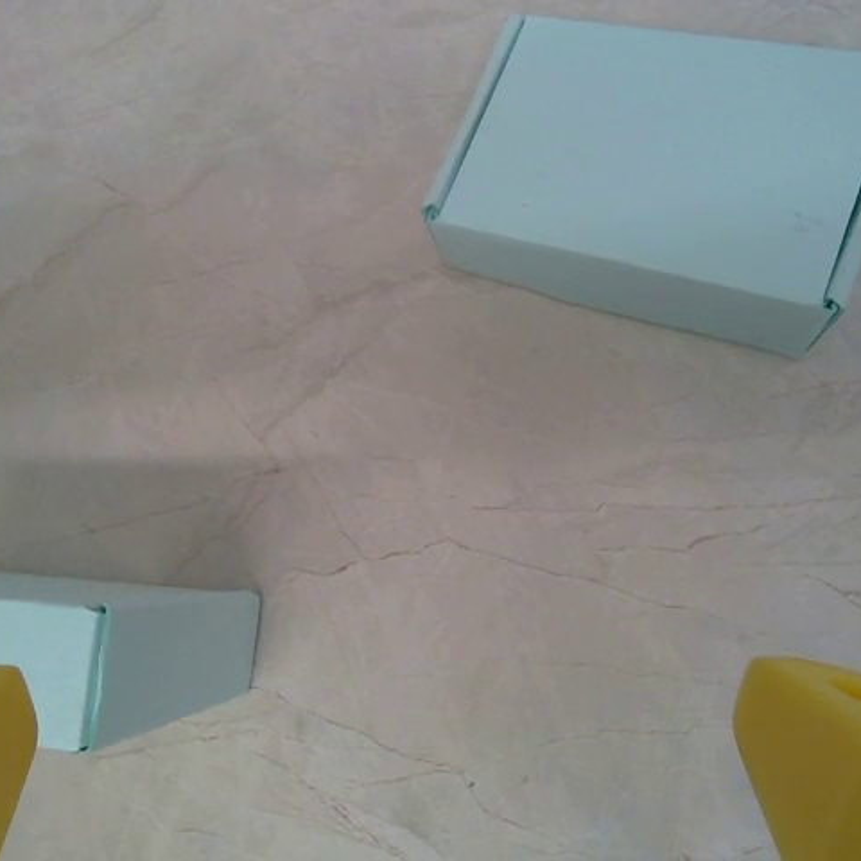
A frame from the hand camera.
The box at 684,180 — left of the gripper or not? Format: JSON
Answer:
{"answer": false}
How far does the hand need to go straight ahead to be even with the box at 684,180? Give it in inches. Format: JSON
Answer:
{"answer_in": 8.0}
